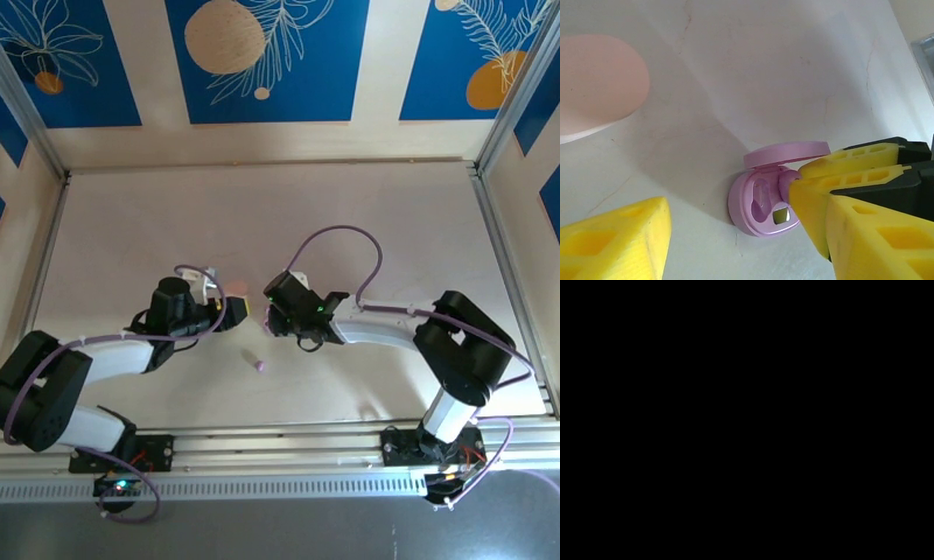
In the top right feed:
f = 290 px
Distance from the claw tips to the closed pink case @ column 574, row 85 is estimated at 8.2 centimeters.
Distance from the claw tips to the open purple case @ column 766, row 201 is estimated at 8.5 centimeters.
